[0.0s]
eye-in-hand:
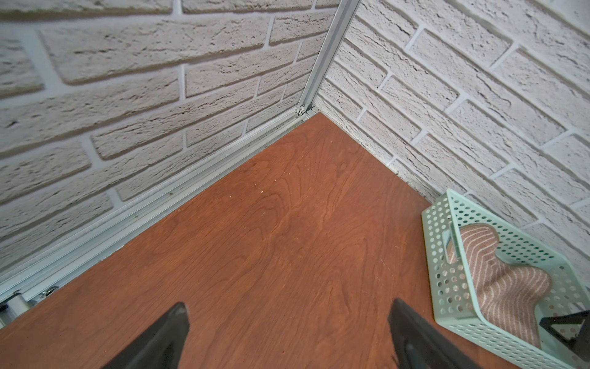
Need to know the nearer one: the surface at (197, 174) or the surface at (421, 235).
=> surface at (197, 174)
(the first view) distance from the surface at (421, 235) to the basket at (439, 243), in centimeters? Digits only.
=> 4.2
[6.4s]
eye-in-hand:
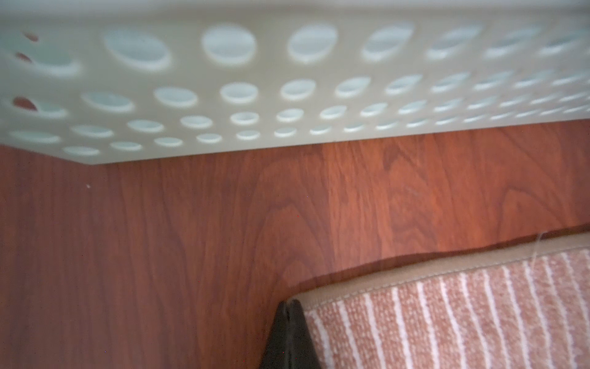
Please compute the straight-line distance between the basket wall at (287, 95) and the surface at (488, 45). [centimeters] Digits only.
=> 5.8
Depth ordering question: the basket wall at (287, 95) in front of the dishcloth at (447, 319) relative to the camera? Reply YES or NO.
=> YES
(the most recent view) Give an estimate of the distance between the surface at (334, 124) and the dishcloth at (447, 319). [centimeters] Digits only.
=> 10.2
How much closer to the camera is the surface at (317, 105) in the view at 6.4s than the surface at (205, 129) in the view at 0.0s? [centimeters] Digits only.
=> 27.1
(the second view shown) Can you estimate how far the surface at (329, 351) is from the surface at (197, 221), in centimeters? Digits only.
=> 8.2
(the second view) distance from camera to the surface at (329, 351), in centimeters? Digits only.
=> 9.3
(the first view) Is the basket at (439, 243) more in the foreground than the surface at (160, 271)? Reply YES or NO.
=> NO
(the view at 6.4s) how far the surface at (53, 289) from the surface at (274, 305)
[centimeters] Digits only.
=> 9.6
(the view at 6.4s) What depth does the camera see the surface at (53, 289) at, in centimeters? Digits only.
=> 8.9
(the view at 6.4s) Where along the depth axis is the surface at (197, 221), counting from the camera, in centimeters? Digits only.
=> 9.7
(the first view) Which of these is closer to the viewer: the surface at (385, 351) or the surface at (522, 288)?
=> surface at (385, 351)
